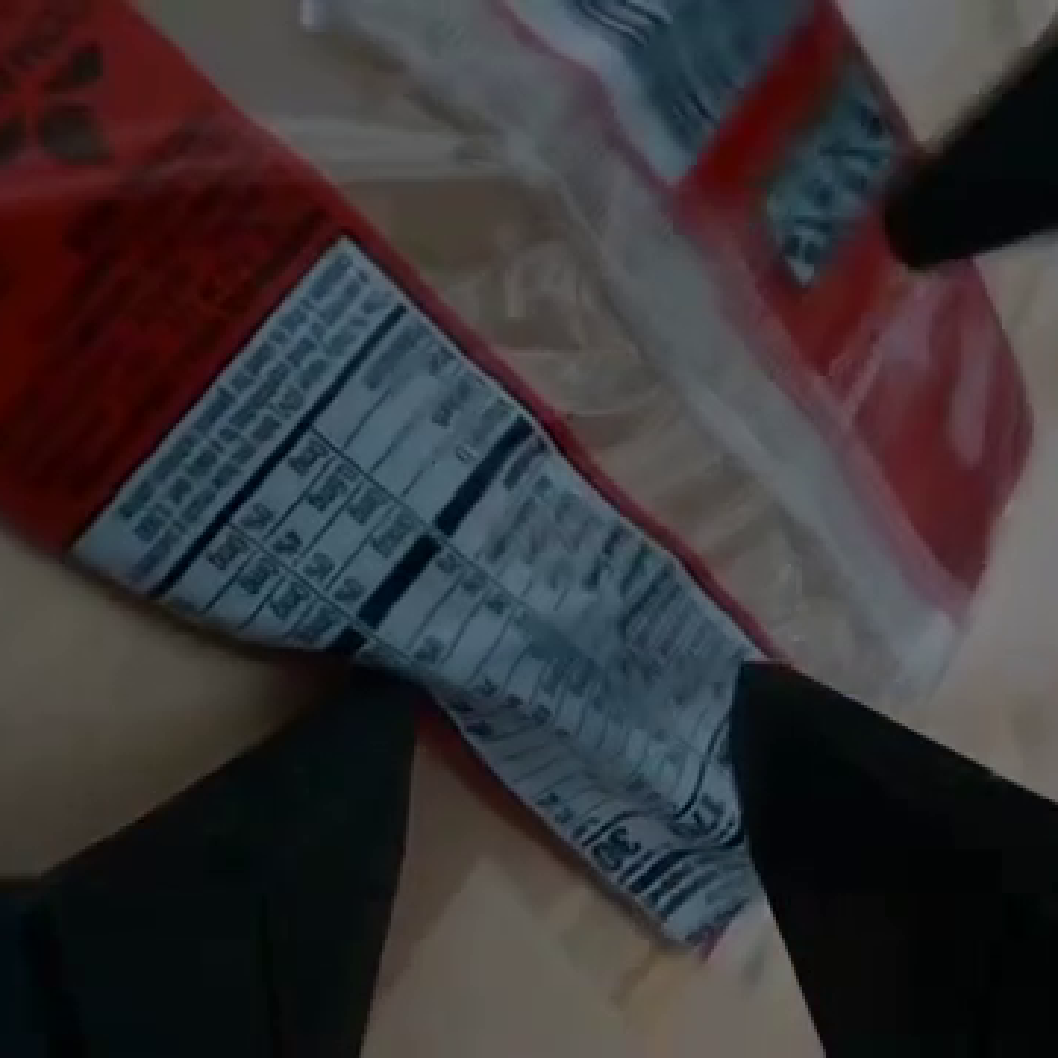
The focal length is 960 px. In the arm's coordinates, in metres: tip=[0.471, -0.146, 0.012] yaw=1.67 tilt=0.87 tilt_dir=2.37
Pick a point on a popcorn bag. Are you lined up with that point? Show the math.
Popcorn bag: at (501, 407)
Where the gripper would land, going straight down: (575, 704)
Offset right in the image ≈ -0.016 m
Offset up in the image ≈ 0.031 m
Image right, in the arm's axes = (cos(yaw), sin(yaw)) = (cos(1.67), sin(1.67)) = (-0.099, 0.995)
Image up, in the arm's axes = (-sin(yaw), cos(yaw)) = (-0.995, -0.099)
Move = offset right × image right + offset up × image up = -0.016 × (-0.099, 0.995) + 0.031 × (-0.995, -0.099) = (-0.029, -0.019) m
New position = tip + move = (0.471, -0.146) + (-0.029, -0.019) = (0.442, -0.165) m
Length of the move = √((-0.029)² + (-0.019)²) = 0.035 m
Lined up (within 0.02 m)? 0.035 ≥ 0.02, so no
